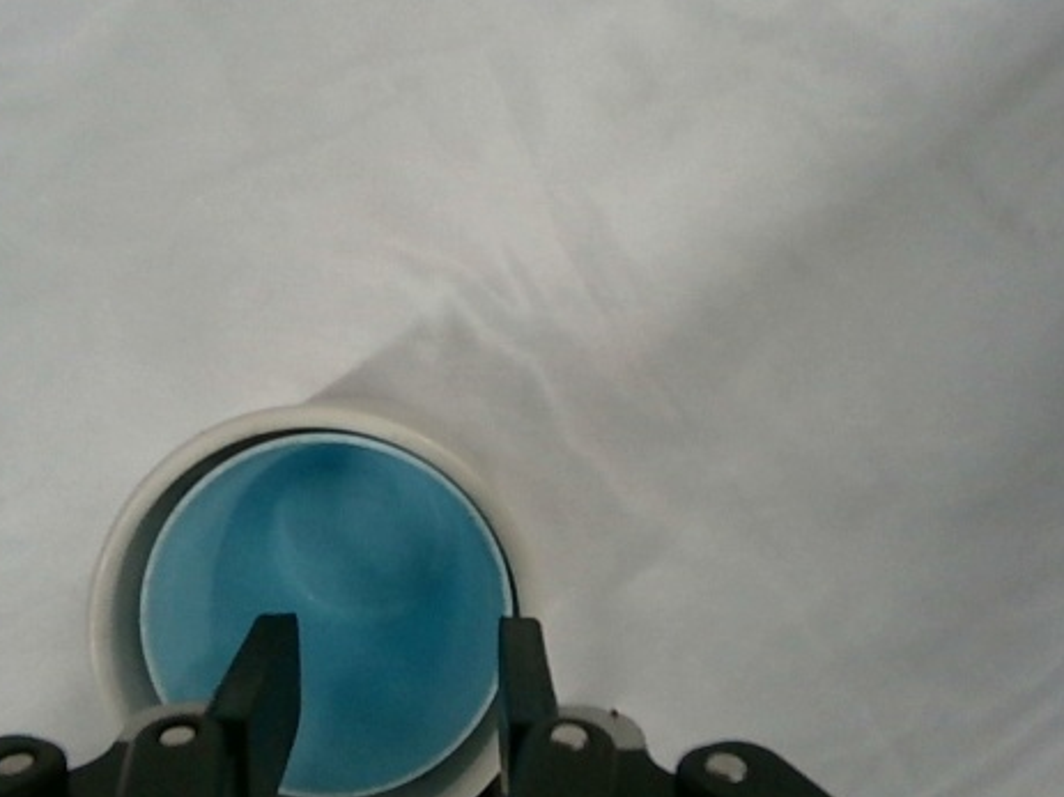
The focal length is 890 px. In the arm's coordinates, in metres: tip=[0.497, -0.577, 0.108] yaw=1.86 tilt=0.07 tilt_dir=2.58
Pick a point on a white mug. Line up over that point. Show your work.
White mug: pixel (122, 568)
Spot straight below the gripper: (398, 582)
Offset right in the picture ≈ -0.055 m
Offset up in the picture ≈ 0.022 m
Picture right, in the arm's axes = (cos(yaw), sin(yaw)) = (cos(1.86), sin(1.86)) = (-0.285, 0.958)
Picture up, in the arm's axes = (-sin(yaw), cos(yaw)) = (-0.958, -0.285)
Move = offset right * picture right + offset up * picture up = -0.055 * (-0.285, 0.958) + 0.022 * (-0.958, -0.285) = (-0.005, -0.059) m
Target = tip + move = (0.497, -0.577) + (-0.005, -0.059) = (0.492, -0.636) m
Distance to move = sqrt((-0.005)^2 + (-0.059)^2) = 0.059 m
Lined up before moving (within 0.02 m)? 0.059 >= 0.02, so no
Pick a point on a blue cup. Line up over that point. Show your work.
Blue cup: pixel (329, 602)
Spot straight below the gripper: (398, 582)
Offset right in the picture ≈ -0.018 m
Offset up in the picture ≈ -0.006 m
Picture right, in the arm's axes = (cos(yaw), sin(yaw)) = (cos(1.86), sin(1.86)) = (-0.285, 0.958)
Picture up, in the arm's axes = (-sin(yaw), cos(yaw)) = (-0.958, -0.285)
Move = offset right * picture right + offset up * picture up = -0.018 * (-0.285, 0.958) + (-0.006) * (-0.958, -0.285) = (0.011, -0.016) m
Target = tip + move = (0.497, -0.577) + (0.011, -0.016) = (0.508, -0.593) m
Distance to move = sqrt(0.011^2 + (-0.016)^2) = 0.019 m
Lined up before moving (within 0.02 m)? 0.019 < 0.02, so yes
